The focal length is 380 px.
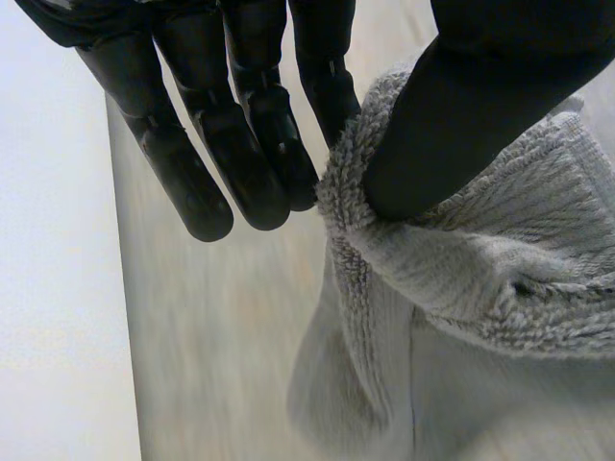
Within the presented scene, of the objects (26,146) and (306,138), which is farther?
(306,138)

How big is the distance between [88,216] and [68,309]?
0.466 feet

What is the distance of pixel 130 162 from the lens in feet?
2.035

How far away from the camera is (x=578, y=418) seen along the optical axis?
482mm

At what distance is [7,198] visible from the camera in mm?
419

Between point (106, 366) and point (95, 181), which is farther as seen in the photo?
point (95, 181)

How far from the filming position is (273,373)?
520 millimetres

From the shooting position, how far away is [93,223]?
1.754 ft

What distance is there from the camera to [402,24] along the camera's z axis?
0.589 m

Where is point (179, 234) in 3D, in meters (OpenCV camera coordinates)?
(-0.200, 0.002, 0.582)

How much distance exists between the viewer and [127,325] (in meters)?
0.532

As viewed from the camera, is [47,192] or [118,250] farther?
[118,250]

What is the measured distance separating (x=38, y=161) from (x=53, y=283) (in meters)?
0.160

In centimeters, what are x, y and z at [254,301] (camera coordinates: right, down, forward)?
(-7.9, 9.8, 54.8)

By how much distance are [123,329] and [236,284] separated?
167 millimetres

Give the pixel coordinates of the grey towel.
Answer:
(480, 279)

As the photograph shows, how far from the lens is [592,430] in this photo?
478 mm

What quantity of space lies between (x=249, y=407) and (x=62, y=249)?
317 millimetres
